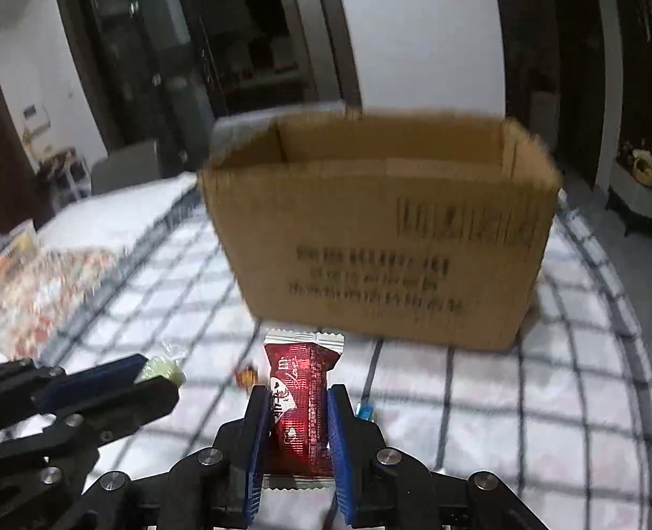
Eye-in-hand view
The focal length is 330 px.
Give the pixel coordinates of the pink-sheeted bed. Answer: not in frame
